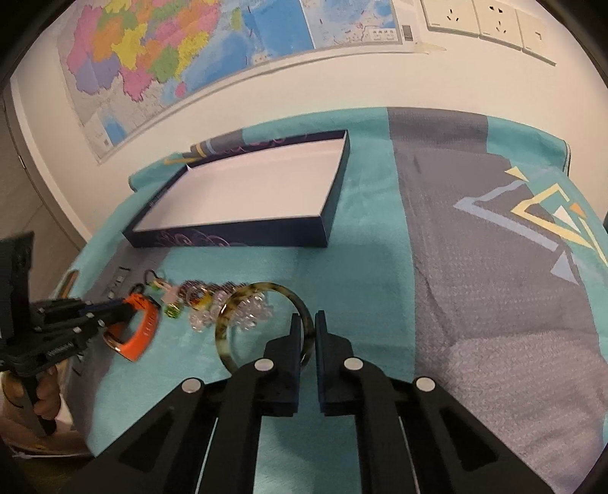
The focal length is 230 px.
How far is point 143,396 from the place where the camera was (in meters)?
0.129

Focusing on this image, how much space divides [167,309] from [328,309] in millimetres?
138

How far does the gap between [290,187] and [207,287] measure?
145mm

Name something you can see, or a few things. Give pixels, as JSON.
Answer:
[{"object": "map", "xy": [171, 49]}, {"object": "tortoiseshell bangle", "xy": [243, 296]}]

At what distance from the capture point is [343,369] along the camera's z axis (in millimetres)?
74

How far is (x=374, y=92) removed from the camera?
27.9 cm

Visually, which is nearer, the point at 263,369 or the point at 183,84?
the point at 263,369

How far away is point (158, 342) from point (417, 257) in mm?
218

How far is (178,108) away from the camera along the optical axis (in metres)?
0.358

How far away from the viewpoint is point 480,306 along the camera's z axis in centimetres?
11.5

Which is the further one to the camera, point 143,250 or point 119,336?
point 143,250

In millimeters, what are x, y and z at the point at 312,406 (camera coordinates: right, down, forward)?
(4, 77, 109)

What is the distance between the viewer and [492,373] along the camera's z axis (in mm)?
85

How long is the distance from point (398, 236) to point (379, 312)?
0.223 ft

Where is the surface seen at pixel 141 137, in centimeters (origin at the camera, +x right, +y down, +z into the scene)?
(-42.6, -32.4, 42.6)

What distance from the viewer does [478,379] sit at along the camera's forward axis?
87mm

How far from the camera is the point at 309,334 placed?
119mm

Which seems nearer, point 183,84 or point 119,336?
point 119,336
